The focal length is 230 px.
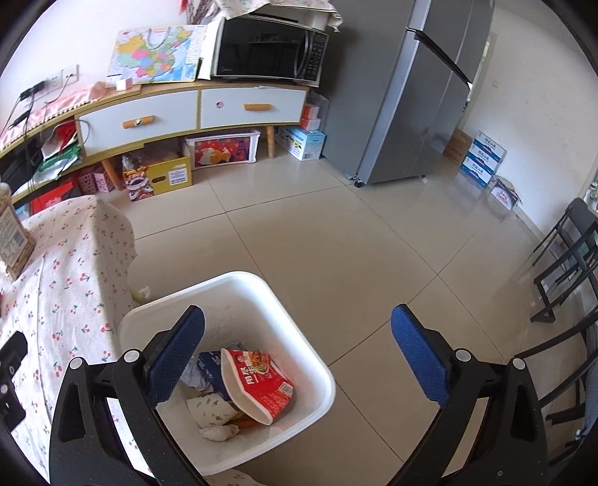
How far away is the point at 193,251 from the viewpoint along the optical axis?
0.639 m

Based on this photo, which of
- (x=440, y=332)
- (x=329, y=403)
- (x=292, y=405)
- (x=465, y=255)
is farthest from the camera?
(x=465, y=255)

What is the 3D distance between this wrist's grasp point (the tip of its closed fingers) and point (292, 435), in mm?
173

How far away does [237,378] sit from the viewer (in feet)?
1.018

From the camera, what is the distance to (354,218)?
90.4cm

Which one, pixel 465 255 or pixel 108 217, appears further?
pixel 465 255

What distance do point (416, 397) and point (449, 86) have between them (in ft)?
4.554

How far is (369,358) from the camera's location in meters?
0.519

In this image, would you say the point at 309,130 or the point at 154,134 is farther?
the point at 309,130

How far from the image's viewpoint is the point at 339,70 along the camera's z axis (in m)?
0.873

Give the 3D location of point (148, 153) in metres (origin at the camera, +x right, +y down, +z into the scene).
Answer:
(-0.634, -0.381, 0.761)

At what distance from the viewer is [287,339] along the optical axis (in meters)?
0.288

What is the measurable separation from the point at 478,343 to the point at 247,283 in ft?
2.702

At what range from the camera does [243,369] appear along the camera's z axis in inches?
13.06

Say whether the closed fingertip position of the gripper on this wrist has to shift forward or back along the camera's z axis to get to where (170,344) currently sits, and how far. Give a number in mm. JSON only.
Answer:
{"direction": "back", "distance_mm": 57}

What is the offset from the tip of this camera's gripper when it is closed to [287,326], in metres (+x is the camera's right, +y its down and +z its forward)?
(-0.016, 0.068, 0.148)

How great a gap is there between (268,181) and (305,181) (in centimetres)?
17.2

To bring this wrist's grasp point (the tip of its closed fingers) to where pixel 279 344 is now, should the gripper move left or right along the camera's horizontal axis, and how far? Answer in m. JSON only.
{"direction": "left", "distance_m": 0.030}

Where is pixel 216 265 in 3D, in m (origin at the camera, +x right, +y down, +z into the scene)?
(-0.234, 0.061, 0.623)

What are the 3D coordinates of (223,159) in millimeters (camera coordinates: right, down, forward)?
(-346, -389, 968)

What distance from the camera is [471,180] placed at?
1.925 meters

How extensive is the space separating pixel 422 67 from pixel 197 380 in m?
1.255

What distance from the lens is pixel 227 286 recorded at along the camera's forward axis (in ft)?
1.014

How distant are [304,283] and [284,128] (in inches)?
36.04

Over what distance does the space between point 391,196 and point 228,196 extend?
2.610ft

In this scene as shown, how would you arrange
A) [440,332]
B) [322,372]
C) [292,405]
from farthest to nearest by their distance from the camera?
[440,332] → [292,405] → [322,372]

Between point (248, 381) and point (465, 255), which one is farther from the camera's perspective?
point (465, 255)
